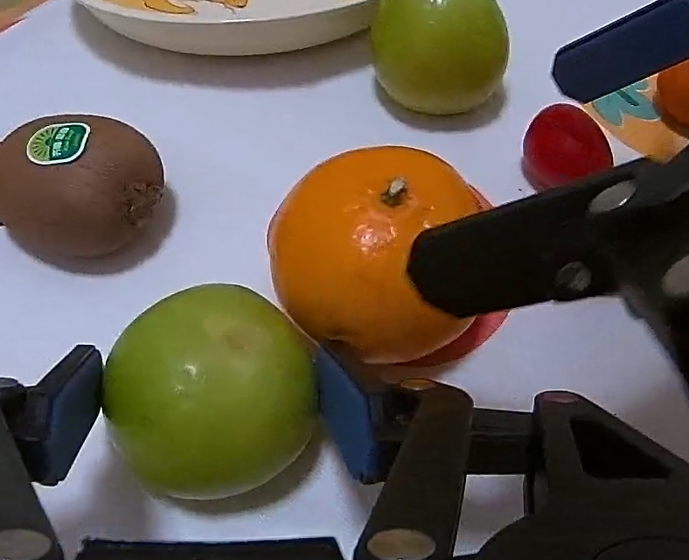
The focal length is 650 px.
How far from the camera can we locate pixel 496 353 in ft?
0.64

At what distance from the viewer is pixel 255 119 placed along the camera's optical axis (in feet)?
0.81

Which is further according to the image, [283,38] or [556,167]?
[283,38]

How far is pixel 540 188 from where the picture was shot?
9.10 inches

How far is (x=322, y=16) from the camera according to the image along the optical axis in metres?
0.23

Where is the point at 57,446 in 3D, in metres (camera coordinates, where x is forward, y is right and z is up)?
(0.105, -0.049, -0.031)

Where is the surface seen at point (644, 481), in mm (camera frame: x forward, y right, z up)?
(76, 40, -26)

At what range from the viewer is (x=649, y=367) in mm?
191

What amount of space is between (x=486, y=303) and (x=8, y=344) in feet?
0.49

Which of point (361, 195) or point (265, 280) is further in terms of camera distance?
point (265, 280)

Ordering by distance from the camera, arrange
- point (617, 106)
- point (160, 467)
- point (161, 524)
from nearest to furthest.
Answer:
point (160, 467), point (161, 524), point (617, 106)

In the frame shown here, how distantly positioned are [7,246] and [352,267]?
13.1 centimetres

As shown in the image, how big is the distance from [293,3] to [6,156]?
158 millimetres

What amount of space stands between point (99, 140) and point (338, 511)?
0.13 metres

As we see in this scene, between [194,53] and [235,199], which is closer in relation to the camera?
[235,199]

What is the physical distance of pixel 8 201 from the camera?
185 mm

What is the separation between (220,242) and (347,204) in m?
0.07

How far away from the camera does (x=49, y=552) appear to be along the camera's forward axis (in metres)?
0.06

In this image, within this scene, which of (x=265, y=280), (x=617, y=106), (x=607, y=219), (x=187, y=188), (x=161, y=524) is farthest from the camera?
(x=617, y=106)

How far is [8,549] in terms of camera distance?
5.9 centimetres

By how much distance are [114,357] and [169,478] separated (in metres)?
0.03

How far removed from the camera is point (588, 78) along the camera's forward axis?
186mm

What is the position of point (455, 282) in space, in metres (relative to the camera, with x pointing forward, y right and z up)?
(0.118, 0.020, -0.001)
